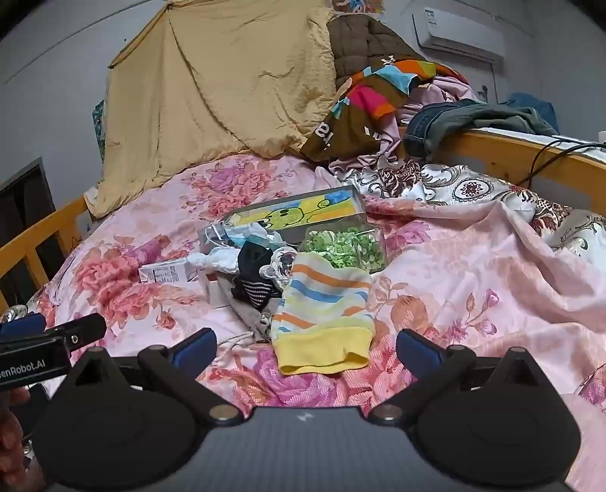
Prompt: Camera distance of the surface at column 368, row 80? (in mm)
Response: 790 millimetres

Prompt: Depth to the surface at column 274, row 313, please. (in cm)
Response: 34.5 centimetres

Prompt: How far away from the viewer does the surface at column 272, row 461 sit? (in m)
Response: 0.041 metres

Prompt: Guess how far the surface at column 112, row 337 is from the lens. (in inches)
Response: 13.5 inches

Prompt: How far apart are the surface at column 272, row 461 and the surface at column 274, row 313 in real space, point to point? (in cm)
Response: 30.7 centimetres

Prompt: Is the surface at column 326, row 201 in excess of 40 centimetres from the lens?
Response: Yes

